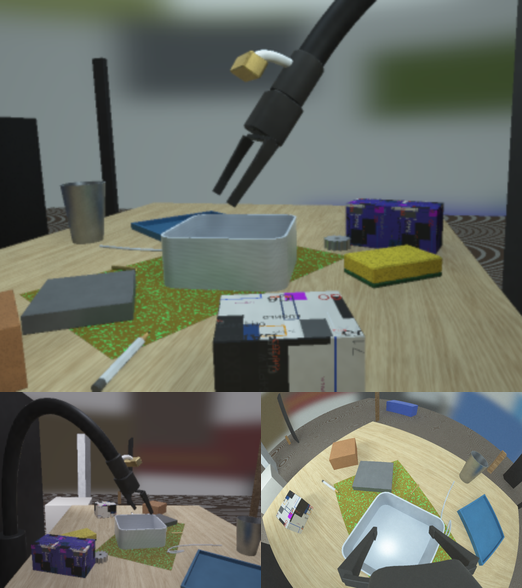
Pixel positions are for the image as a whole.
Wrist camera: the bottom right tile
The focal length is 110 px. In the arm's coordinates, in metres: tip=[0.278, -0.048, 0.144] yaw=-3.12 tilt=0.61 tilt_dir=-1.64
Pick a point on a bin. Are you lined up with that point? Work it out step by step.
Bin: pixel (395, 534)
Where the gripper would land, going straight down: (397, 537)
Offset right in the picture ≈ -0.005 m
Offset up in the picture ≈ 0.009 m
Picture right, in the arm's axes = (cos(yaw), sin(yaw)) = (cos(-3.12), sin(-3.12)) = (-1.000, -0.022)
Picture up, in the arm's axes = (-sin(yaw), cos(yaw)) = (0.022, -1.000)
Move = offset right × picture right + offset up × picture up = -0.005 × (-1.000, -0.022) + 0.009 × (0.022, -1.000) = (0.005, -0.009) m
Goal = tip + move = (0.278, -0.048) + (0.005, -0.009) = (0.283, -0.057) m
Length of the move = √(0.005² + (-0.009)²) = 0.010 m
Lined up (within 0.02 m)? 0.010 < 0.02, so yes
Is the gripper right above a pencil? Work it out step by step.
Pencil: pixel (329, 486)
Where the gripper would land, going straight down: (397, 537)
Offset right in the picture ≈ -0.211 m
Offset up in the picture ≈ 0.140 m
Picture right, in the arm's axes = (cos(yaw), sin(yaw)) = (cos(-3.12), sin(-3.12)) = (-1.000, -0.022)
Picture up, in the arm's axes = (-sin(yaw), cos(yaw)) = (0.022, -1.000)
Move = offset right × picture right + offset up × picture up = -0.211 × (-1.000, -0.022) + 0.140 × (0.022, -1.000) = (0.214, -0.135) m
Goal = tip + move = (0.278, -0.048) + (0.214, -0.135) = (0.492, -0.183) m
Length of the move = √(0.214² + (-0.135)²) = 0.253 m
Lined up (within 0.02 m)? 0.253 ≥ 0.02, so no
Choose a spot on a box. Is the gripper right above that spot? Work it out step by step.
Box: pixel (374, 477)
Where the gripper would land, going straight down: (397, 537)
Offset right in the picture ≈ -0.067 m
Offset up in the picture ≈ 0.167 m
Picture right, in the arm's axes = (cos(yaw), sin(yaw)) = (cos(-3.12), sin(-3.12)) = (-1.000, -0.022)
Picture up, in the arm's axes = (-sin(yaw), cos(yaw)) = (0.022, -1.000)
Move = offset right × picture right + offset up × picture up = -0.067 × (-1.000, -0.022) + 0.167 × (0.022, -1.000) = (0.071, -0.166) m
Goal = tip + move = (0.278, -0.048) + (0.071, -0.166) = (0.349, -0.214) m
Length of the move = √(0.071² + (-0.166)²) = 0.181 m
Lined up (within 0.02 m)? 0.181 ≥ 0.02, so no
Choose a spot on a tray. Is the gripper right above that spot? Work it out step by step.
Tray: pixel (481, 527)
Where the gripper would land, going straight down: (397, 537)
Offset right in the picture ≈ 0.292 m
Offset up in the picture ≈ -0.003 m
Picture right, in the arm's axes = (cos(yaw), sin(yaw)) = (cos(-3.12), sin(-3.12)) = (-1.000, -0.022)
Picture up, in the arm's axes = (-sin(yaw), cos(yaw)) = (0.022, -1.000)
Move = offset right × picture right + offset up × picture up = 0.292 × (-1.000, -0.022) + (-0.003) × (0.022, -1.000) = (-0.292, -0.003) m
Goal = tip + move = (0.278, -0.048) + (-0.292, -0.003) = (-0.014, -0.051) m
Length of the move = √((-0.292)² + (-0.003)²) = 0.292 m
Lined up (within 0.02 m)? 0.292 ≥ 0.02, so no
